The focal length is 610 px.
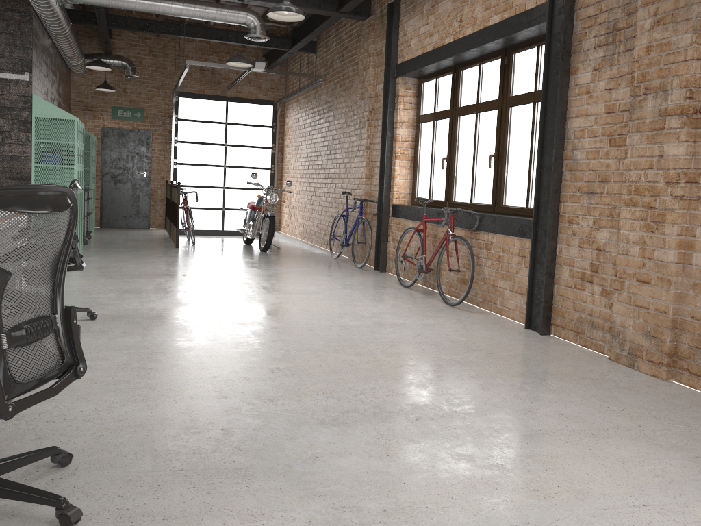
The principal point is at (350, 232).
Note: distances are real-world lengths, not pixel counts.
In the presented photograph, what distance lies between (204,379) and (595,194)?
305 centimetres

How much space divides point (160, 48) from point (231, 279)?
788 centimetres

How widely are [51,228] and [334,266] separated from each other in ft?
21.6

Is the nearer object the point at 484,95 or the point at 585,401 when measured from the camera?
the point at 585,401

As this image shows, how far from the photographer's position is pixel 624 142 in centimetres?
422

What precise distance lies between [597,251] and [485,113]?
2426 mm

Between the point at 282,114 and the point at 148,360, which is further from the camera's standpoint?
the point at 282,114

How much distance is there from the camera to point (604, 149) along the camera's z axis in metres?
4.40

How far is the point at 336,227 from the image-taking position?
10114 millimetres

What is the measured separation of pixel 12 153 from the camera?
7.65m

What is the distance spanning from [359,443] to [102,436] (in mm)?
1111

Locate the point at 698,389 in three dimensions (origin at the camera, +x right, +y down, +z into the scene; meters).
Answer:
(2.09, 0.94, 3.63)

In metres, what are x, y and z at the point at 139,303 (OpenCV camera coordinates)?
(-1.86, 0.63, 5.36)

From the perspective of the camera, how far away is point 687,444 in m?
2.83

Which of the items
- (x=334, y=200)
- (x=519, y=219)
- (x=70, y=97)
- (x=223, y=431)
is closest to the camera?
(x=223, y=431)

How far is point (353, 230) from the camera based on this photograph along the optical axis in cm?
873

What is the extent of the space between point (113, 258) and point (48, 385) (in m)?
5.23

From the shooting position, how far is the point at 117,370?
3494 mm

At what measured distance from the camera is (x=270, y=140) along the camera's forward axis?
1381 cm

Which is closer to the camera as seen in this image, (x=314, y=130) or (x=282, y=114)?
(x=314, y=130)

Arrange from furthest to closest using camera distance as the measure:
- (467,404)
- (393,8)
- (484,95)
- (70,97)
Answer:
1. (70,97)
2. (393,8)
3. (484,95)
4. (467,404)

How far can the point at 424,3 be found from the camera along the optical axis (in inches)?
283

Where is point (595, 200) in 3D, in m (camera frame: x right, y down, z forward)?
(1.81, -0.24, 4.48)
